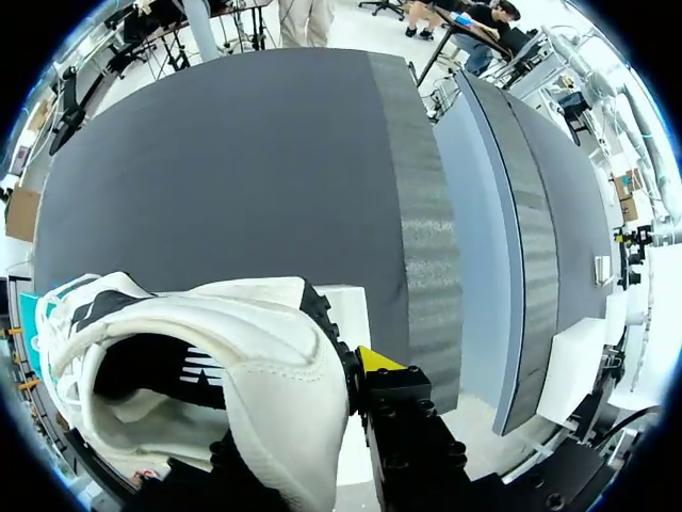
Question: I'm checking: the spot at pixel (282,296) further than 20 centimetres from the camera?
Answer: No

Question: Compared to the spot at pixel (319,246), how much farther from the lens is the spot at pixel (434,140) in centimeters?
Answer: 6 centimetres

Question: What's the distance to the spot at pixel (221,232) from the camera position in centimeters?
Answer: 36 centimetres

